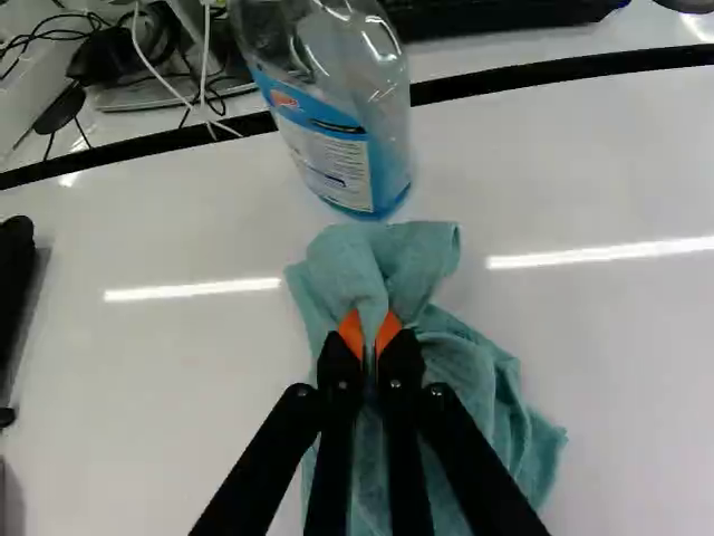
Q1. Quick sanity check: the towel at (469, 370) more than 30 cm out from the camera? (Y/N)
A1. N

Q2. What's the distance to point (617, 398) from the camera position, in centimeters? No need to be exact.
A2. around 18 cm

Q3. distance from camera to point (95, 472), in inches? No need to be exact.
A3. around 8 in

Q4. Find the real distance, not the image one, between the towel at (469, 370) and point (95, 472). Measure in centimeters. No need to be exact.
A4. around 30 cm

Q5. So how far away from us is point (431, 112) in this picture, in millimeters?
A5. around 277 mm

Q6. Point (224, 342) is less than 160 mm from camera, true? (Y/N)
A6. N

